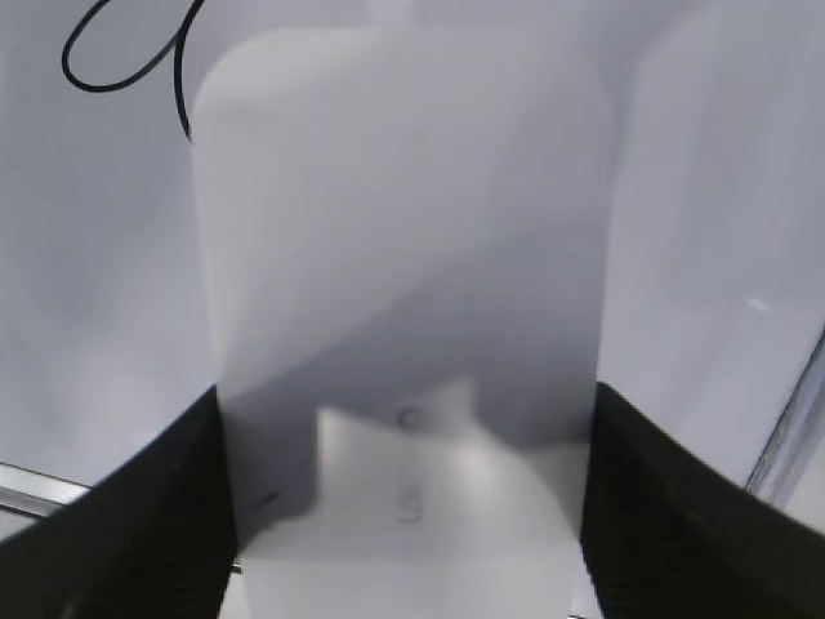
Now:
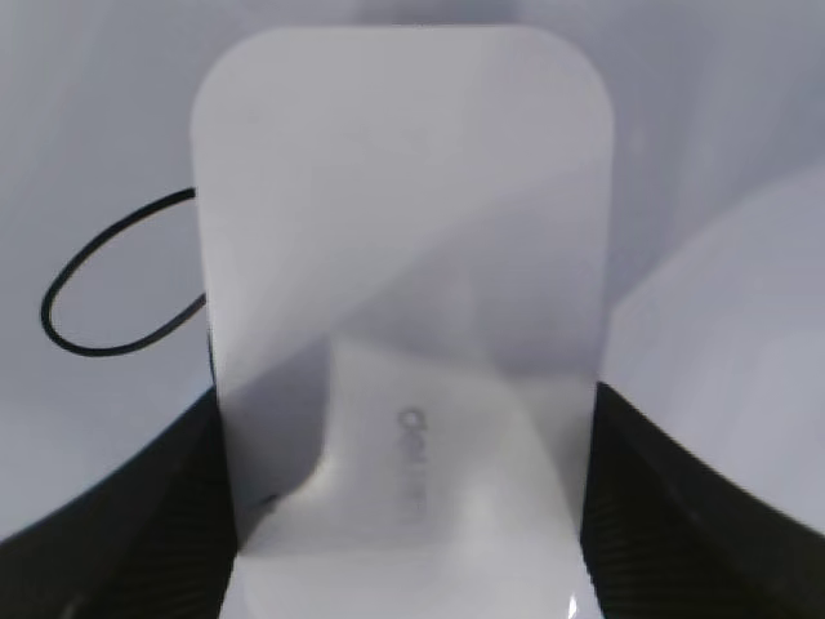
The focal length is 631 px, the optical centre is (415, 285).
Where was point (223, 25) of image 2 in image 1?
out of view
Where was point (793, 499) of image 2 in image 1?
[621, 228]
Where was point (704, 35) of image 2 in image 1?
out of view
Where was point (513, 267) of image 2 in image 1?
out of view
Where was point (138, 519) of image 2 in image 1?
on the gripper
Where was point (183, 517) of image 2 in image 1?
on the gripper
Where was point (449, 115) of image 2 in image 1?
out of view
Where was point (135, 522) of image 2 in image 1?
on the gripper
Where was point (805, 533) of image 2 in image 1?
on the gripper
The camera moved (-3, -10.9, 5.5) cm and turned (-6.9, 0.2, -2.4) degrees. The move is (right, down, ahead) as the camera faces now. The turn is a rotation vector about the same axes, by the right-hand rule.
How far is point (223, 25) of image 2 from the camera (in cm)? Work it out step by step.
In image 1: out of view, so can't triangulate
Depth ≈ 13.8 cm
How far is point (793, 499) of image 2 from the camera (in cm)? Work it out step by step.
In image 1: (621, 228)
Lens distortion: small
Without the rotation = (621, 228) rotated by (6.9, -0.2, 2.4) degrees = (626, 159)
Shift in y = 159 - 499 = -340 px
Pixels from centre = 159 - 285 = -126 px
Depth = (focal length * move down - pixels from centre * move ahead) / shift = (631 * (-10.9) - (-126) * 5.5) / (-340) = (-6877.9 - (-693)) / (-340) = -6184.9 / (-340) = 18.2 cm
